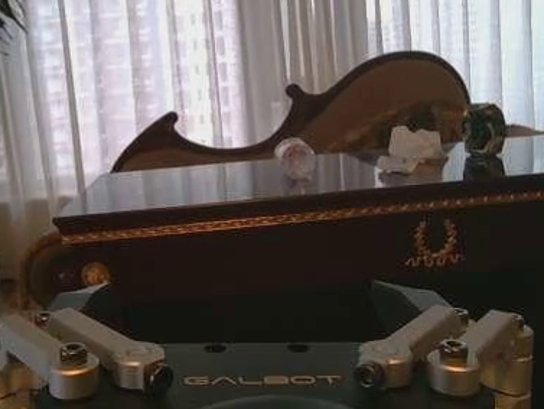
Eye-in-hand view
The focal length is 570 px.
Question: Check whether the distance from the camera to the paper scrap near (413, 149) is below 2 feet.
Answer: No.

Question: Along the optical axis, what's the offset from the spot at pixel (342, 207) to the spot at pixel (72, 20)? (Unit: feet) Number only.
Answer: 6.4

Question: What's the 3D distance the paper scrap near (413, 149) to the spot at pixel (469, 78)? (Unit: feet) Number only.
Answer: 7.7

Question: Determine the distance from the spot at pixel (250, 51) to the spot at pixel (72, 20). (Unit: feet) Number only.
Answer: 3.1

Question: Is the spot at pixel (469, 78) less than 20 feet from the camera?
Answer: Yes.

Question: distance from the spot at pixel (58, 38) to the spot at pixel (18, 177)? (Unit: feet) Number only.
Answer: 2.5

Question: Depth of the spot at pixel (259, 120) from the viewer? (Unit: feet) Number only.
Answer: 10.1

